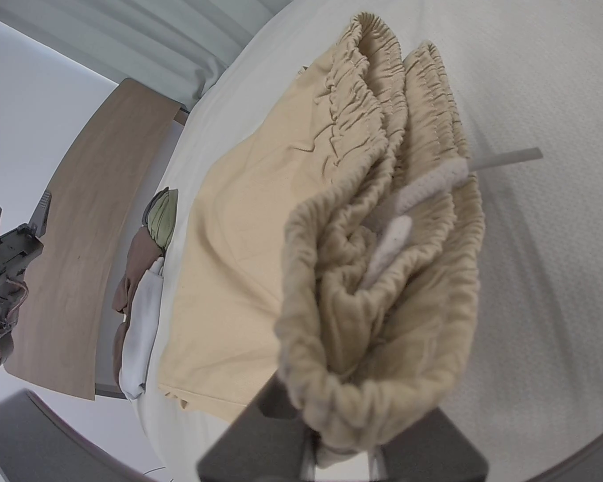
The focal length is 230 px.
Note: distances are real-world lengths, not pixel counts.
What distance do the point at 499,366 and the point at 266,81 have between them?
0.431m

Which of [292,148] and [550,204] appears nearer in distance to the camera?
[550,204]

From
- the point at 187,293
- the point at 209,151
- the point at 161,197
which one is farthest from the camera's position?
the point at 161,197

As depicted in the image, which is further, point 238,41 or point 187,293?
point 238,41

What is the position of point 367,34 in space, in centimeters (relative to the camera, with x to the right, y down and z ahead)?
(2.8, -9.9, 8.1)

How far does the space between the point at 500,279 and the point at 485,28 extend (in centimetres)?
14.1

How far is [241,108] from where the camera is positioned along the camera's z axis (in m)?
0.368

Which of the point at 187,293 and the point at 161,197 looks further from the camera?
the point at 161,197

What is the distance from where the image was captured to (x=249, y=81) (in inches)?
16.67

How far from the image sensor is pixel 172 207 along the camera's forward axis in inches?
19.87

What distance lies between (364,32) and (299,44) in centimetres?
29.9

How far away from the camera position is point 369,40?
8.2 centimetres

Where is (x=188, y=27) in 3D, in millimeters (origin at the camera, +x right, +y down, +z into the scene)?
(-597, -990, 783)

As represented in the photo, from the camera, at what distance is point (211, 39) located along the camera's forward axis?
2.824ft

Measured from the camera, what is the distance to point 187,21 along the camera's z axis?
757 mm

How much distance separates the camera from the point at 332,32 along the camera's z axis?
0.221 m

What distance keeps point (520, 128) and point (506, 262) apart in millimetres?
56

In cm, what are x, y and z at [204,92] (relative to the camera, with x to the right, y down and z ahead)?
(-57.7, -81.0, 111.0)

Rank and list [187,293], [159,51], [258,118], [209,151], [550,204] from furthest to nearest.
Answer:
[159,51], [209,151], [258,118], [187,293], [550,204]

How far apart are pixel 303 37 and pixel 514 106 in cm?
37.6

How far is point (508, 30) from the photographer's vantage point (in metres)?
0.059

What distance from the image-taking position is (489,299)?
0.064 m
